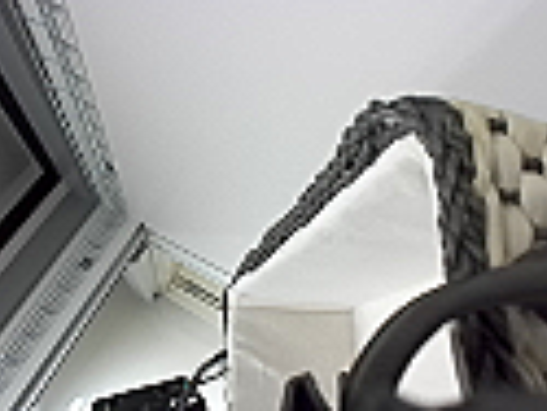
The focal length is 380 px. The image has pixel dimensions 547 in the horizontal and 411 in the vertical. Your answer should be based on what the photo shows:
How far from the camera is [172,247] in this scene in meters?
1.66

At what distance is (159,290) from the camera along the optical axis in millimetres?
2704

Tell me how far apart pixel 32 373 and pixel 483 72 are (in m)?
1.57

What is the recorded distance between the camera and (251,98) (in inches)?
26.86

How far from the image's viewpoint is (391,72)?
0.52 meters

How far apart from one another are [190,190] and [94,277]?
654mm

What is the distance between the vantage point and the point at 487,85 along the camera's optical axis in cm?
47.1

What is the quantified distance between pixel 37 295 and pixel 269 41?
51.95 inches

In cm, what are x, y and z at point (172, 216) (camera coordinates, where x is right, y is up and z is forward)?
(-36.1, -3.9, 136.2)

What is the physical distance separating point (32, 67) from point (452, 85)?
90.9 cm

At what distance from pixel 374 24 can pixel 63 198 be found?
57.67 inches

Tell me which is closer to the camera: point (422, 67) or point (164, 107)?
point (422, 67)

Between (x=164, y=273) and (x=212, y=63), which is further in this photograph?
(x=164, y=273)

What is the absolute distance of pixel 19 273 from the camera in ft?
4.60

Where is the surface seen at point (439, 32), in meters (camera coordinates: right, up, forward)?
(0.193, 0.201, 0.448)

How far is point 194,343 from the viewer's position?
8.985 ft

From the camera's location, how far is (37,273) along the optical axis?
141.6cm

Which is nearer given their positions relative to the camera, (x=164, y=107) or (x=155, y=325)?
(x=164, y=107)

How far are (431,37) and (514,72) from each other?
102 mm

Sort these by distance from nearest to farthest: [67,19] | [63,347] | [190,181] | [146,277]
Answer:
[67,19], [190,181], [63,347], [146,277]

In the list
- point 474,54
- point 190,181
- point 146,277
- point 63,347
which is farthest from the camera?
point 146,277

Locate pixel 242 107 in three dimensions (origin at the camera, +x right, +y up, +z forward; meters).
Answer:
(-0.057, 0.183, 0.710)

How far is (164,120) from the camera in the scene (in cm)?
86.9
